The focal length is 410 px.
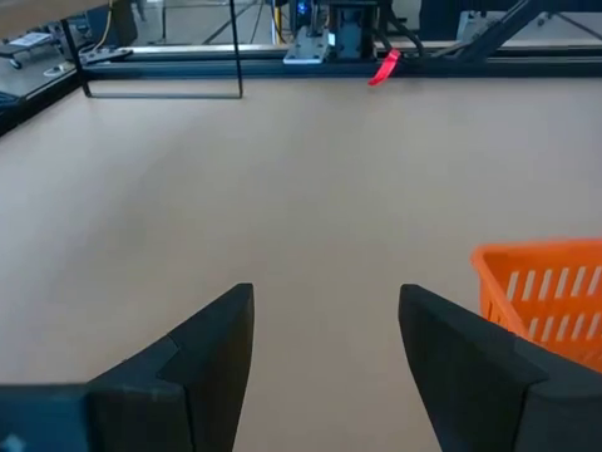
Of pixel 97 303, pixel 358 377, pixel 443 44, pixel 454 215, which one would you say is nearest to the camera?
pixel 358 377

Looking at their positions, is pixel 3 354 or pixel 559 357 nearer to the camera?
pixel 559 357

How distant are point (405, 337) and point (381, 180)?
23.0 cm

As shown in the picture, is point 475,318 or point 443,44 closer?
point 475,318

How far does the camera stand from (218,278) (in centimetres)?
24.1

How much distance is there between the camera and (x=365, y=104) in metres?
0.434

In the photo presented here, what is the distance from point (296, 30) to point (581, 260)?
1.623 feet

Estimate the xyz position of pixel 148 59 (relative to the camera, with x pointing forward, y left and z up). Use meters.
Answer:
(0.560, 0.212, 0.231)

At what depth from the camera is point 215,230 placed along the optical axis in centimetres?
27.6

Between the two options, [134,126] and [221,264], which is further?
[134,126]

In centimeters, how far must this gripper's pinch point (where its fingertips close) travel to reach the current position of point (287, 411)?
9.0

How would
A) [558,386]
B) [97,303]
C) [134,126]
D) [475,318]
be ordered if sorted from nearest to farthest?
[558,386], [475,318], [97,303], [134,126]

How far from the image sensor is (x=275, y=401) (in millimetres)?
179

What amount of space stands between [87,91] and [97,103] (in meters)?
0.037

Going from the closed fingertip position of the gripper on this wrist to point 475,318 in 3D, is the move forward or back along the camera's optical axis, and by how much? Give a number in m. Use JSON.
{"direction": "back", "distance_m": 0.026}

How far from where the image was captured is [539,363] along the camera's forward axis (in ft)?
0.211

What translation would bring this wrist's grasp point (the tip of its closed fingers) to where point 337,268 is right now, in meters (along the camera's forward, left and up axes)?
(0.133, -0.015, -0.005)

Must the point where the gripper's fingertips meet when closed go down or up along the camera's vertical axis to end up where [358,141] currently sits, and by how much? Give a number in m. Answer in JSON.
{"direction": "up", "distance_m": 0.097}

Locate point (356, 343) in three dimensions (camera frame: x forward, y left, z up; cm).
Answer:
(20.1, -2.8, -5.8)

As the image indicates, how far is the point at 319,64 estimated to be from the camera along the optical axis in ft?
1.640

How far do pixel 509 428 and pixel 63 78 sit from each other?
0.602 metres

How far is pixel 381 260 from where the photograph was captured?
9.74 inches

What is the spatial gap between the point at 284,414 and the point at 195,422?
125mm

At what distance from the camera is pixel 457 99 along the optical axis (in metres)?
0.435

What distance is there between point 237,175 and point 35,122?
280 mm

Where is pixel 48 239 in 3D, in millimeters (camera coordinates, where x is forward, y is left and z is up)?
(277, 176, -9)

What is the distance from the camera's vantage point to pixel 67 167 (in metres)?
0.359
